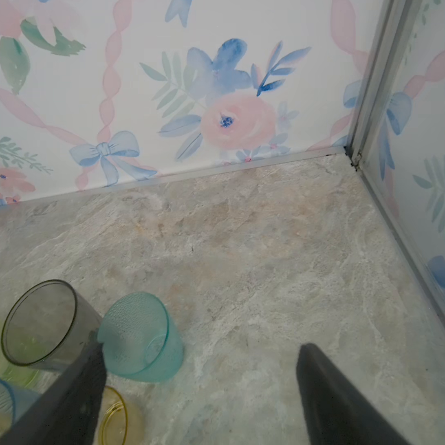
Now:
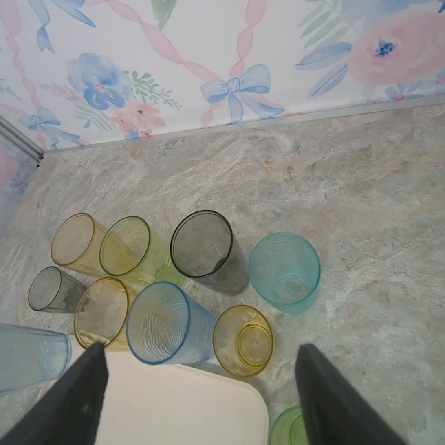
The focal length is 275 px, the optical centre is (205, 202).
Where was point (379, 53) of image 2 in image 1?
[223, 124]
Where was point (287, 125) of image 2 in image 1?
[158, 185]
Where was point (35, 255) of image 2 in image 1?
out of view
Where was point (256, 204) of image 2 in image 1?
[128, 265]
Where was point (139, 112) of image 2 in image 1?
[2, 177]
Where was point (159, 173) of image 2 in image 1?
[22, 243]
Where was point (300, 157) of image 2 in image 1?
[170, 214]
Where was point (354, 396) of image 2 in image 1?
on the gripper
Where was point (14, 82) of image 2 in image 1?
out of view
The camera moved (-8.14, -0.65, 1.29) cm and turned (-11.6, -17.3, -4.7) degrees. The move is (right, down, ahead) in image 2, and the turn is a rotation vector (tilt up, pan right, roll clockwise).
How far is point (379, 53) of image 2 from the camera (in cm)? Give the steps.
Same point in image 1: (223, 124)
Lens distortion: small, but non-square pixels can throw off triangulation
Estimated depth ≈ 45.4 cm
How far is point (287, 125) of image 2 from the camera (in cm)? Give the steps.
Same point in image 1: (158, 185)
Lens distortion: small, but non-square pixels can throw off triangulation
Estimated depth ≈ 56.2 cm
